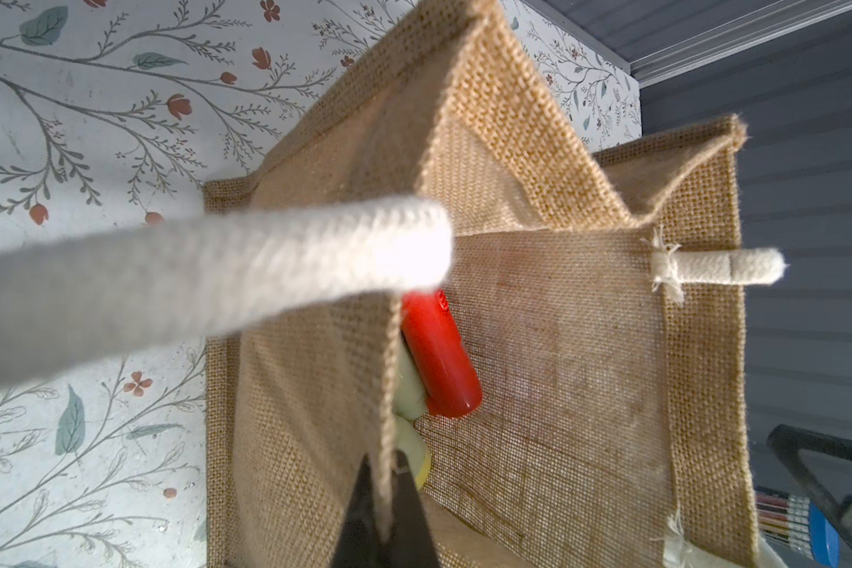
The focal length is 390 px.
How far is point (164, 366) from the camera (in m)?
0.25
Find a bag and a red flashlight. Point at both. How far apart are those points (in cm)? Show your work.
Bag: at (595, 462), depth: about 21.4 cm
Red flashlight: at (430, 330), depth: about 26.4 cm
Gap across the image: about 10.4 cm
Depth gap = 26.4 - 21.4 = 5.0 cm
Total distance = sqrt(gap across the image^2 + depth gap^2) = sqrt(10.4^2 + 5.0^2) = 11.5 cm
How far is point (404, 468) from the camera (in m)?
0.09
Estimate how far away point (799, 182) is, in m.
0.57
